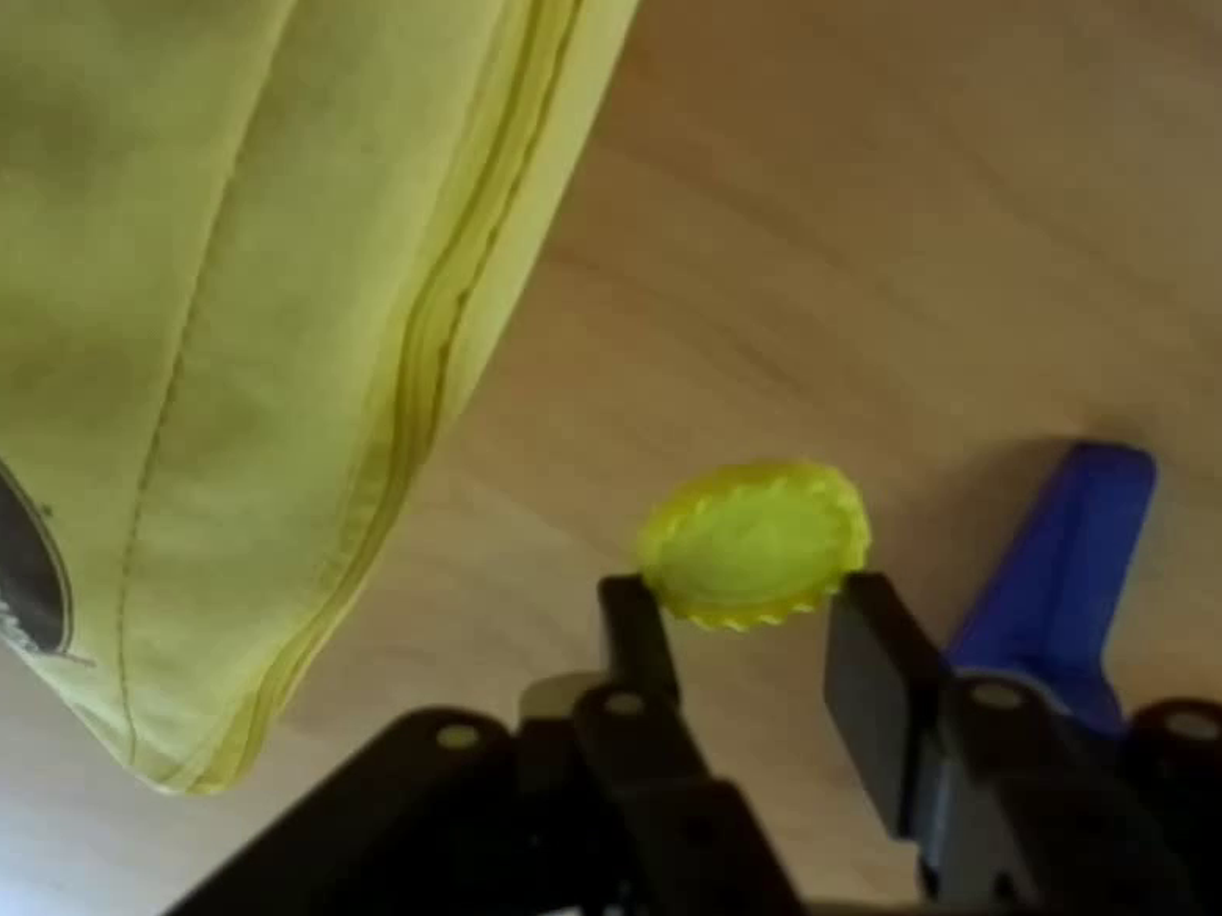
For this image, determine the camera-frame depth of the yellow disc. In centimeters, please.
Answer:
15.9 centimeters
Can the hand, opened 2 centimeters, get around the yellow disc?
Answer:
No
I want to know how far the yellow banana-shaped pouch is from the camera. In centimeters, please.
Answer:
13.9 centimeters
